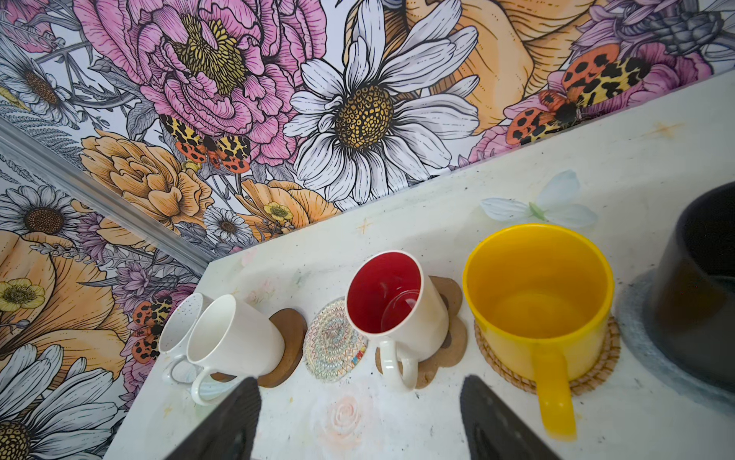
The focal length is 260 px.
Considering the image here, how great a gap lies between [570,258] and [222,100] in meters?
0.48

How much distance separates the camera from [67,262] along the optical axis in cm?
54.7

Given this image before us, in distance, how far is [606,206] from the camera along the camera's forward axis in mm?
265

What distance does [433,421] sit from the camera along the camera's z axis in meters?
0.24

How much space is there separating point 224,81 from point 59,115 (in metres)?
0.36

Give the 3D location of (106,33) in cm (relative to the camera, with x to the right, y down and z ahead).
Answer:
(-35.3, -27.5, 36.0)

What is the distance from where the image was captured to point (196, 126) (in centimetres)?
44.9

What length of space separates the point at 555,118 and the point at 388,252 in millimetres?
314

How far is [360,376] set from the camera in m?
0.30

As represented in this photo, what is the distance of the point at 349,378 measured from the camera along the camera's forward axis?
0.31 m

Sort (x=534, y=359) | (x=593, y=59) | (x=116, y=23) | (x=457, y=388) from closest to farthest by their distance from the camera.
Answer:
(x=534, y=359)
(x=457, y=388)
(x=593, y=59)
(x=116, y=23)

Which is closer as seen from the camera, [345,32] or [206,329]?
[345,32]

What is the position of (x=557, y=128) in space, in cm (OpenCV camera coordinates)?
(28.5, -15.5, 37.0)

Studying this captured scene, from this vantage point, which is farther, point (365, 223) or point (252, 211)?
point (252, 211)

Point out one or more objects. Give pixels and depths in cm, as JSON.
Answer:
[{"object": "yellow cup", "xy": [537, 303], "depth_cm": 23.2}, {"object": "rattan coaster", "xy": [592, 382], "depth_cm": 19.6}, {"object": "grey-blue coaster", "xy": [636, 318], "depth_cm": 20.1}, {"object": "paw-print coaster", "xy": [449, 338], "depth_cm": 26.8}]

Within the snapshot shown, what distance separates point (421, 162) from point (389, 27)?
18.6 cm

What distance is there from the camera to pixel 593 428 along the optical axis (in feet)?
0.61

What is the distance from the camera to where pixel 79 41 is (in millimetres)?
374
